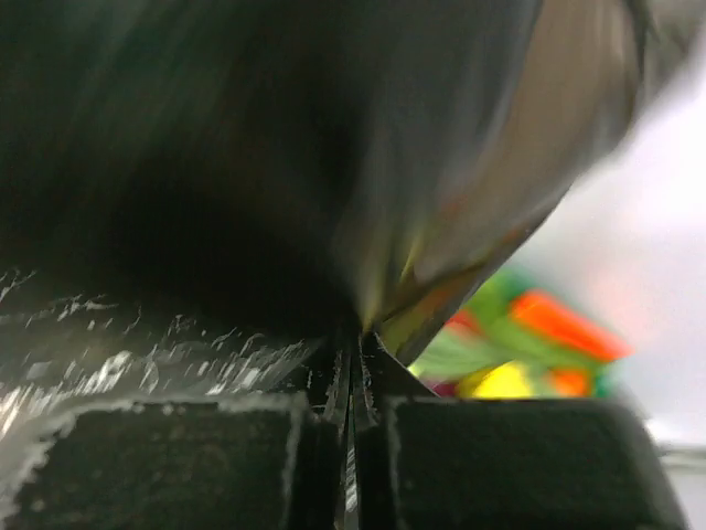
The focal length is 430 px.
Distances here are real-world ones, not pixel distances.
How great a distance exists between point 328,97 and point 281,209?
0.097ft

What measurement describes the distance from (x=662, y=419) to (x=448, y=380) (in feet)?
1.288

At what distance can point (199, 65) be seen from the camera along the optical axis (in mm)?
100

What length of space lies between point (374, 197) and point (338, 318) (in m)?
0.031

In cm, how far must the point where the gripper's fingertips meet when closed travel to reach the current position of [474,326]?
47.6

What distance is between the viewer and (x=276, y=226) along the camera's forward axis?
10.5 centimetres

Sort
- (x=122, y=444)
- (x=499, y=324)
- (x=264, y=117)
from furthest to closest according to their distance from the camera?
(x=499, y=324), (x=264, y=117), (x=122, y=444)

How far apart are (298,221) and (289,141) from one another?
0.019 meters

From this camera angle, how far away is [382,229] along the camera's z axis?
107mm

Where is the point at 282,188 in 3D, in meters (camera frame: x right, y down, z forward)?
(-0.018, -0.020, 0.105)

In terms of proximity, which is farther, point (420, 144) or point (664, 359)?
point (664, 359)

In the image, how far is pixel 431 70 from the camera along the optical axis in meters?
0.115

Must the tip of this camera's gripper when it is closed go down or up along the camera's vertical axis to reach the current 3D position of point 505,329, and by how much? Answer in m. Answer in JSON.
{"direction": "down", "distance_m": 0.062}

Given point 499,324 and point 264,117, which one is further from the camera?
point 499,324

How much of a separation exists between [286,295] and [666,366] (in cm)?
67.4

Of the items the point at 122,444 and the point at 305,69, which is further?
the point at 305,69

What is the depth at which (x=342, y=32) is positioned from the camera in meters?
0.104

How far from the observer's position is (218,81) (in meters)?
0.101

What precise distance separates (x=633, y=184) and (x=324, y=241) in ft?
1.666

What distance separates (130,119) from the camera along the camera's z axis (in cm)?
10.1

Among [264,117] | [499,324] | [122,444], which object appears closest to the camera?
[122,444]

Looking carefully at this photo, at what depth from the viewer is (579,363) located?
59.5 centimetres

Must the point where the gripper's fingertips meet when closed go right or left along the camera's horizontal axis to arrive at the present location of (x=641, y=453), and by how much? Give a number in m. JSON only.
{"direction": "right", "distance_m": 0.023}

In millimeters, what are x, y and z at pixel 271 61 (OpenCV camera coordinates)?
(-20, -49, 102)

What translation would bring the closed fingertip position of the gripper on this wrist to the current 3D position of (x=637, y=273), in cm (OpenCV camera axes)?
(35.9, -1.5, 39.7)

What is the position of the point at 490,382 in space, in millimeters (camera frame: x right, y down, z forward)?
(156, 133, 506)

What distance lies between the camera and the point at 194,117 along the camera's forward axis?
0.101 meters
